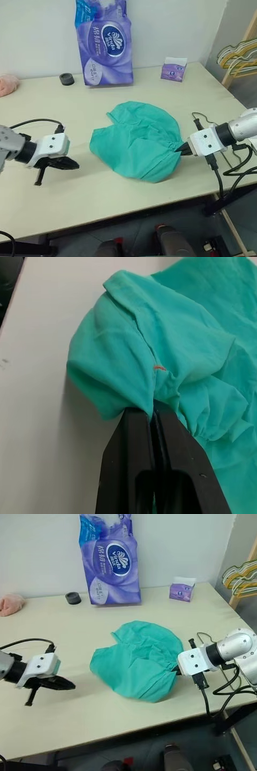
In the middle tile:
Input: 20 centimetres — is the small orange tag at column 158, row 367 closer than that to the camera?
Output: Yes
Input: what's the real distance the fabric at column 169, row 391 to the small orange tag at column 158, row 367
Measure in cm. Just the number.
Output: 1.3
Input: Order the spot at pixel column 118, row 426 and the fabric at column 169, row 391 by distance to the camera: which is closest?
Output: spot at pixel column 118, row 426
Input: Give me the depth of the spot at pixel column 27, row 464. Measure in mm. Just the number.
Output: 150
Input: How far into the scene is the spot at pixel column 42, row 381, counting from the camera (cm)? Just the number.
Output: 16.1
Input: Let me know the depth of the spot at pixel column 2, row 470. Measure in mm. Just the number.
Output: 143
